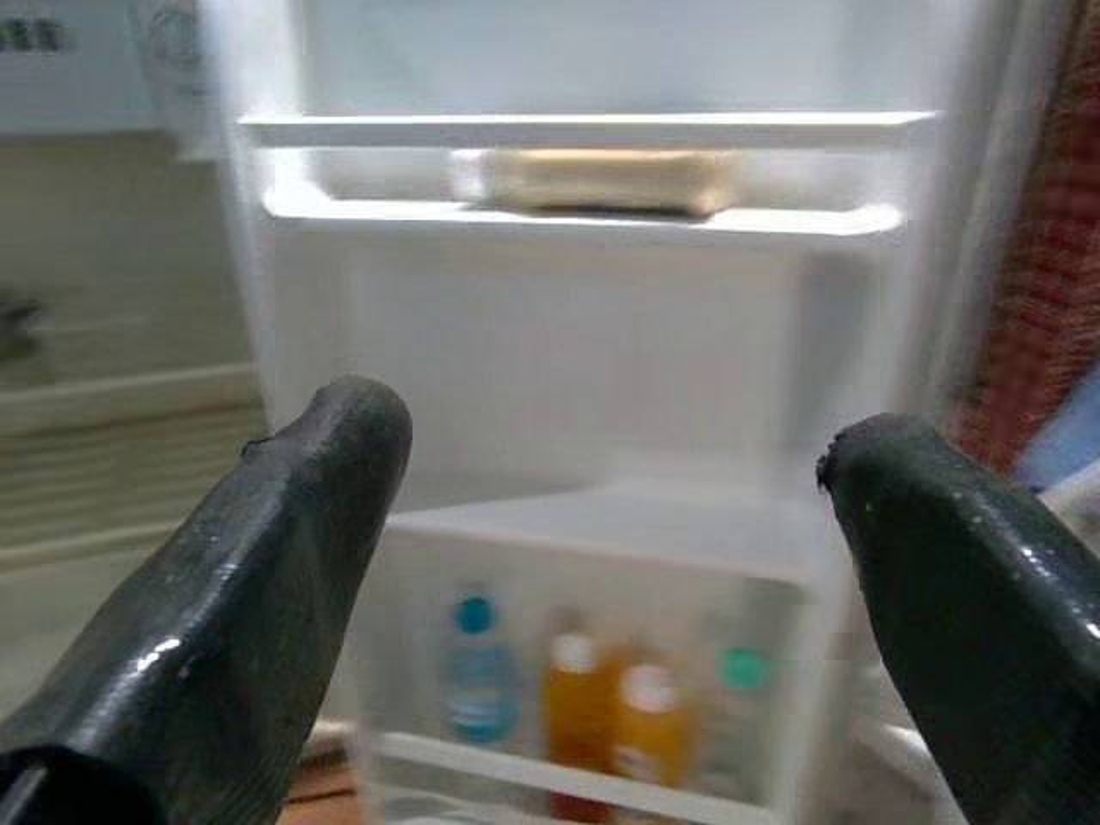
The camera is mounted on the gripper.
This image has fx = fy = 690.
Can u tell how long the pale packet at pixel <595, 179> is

146mm.

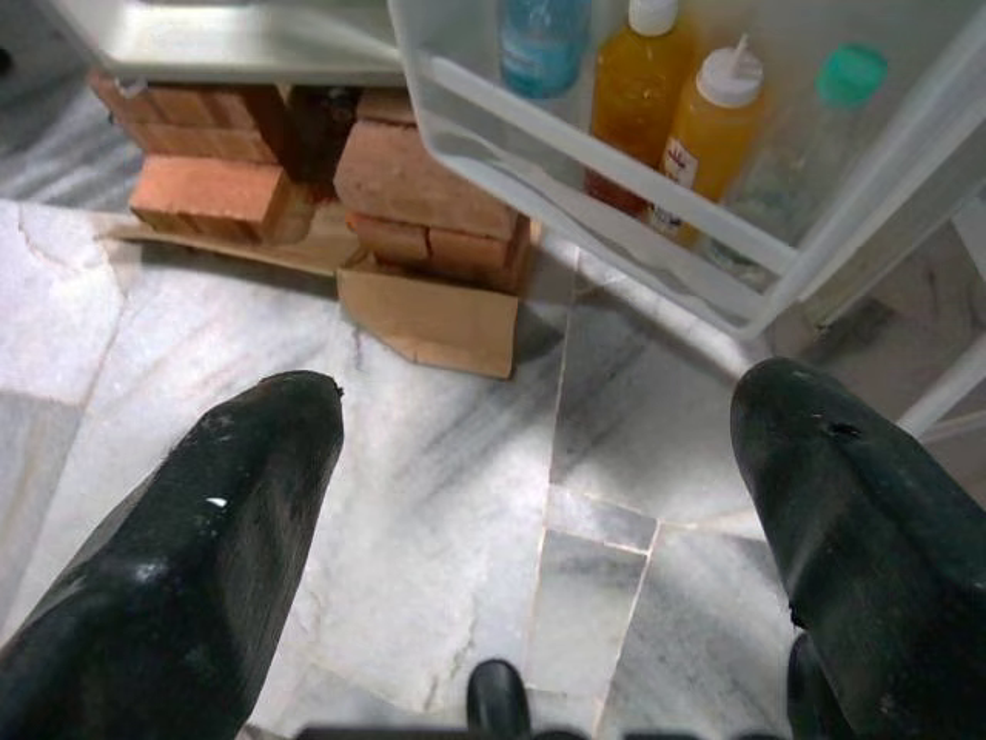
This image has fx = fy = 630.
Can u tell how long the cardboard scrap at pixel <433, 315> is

240mm.

